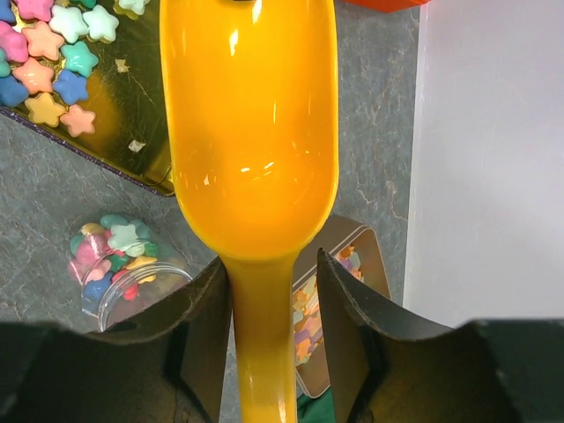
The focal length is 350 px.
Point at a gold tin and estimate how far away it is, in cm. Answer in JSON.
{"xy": [126, 100], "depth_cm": 28.2}
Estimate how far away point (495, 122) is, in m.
0.466
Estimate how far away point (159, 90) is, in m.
0.296
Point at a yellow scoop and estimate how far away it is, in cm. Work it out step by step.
Pixel: (249, 66)
Opposite edges: (183, 211), (329, 210)
Apparent size = √((329 − 183)² + (211 − 210)²) = 146 px
Actual size ≈ 5.3 cm
Depth = focal length × actual size ÷ apparent size = 350 × 5.3 ÷ 146 = 12.7 cm
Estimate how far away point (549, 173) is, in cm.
43.4
